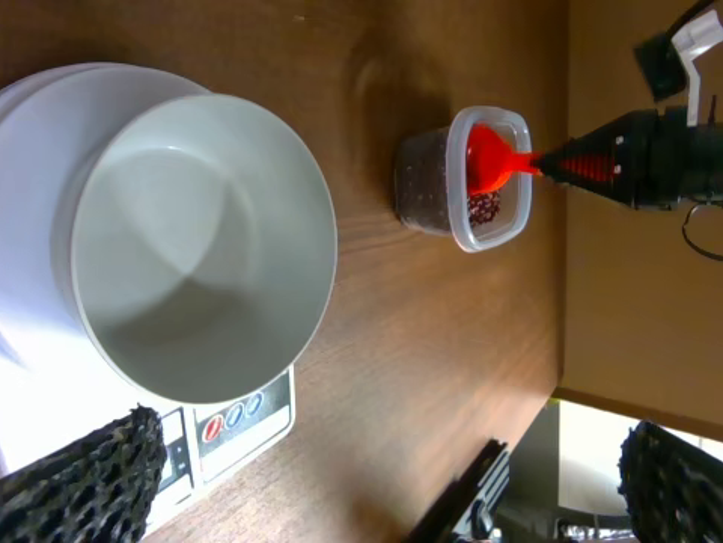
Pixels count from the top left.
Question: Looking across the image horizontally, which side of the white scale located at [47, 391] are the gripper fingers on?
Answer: right

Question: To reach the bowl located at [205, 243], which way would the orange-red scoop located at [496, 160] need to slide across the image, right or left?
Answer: left

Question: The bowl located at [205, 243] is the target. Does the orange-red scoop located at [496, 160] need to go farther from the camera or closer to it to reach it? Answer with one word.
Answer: closer

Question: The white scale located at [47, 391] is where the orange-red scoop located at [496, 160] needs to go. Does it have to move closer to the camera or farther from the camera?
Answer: closer

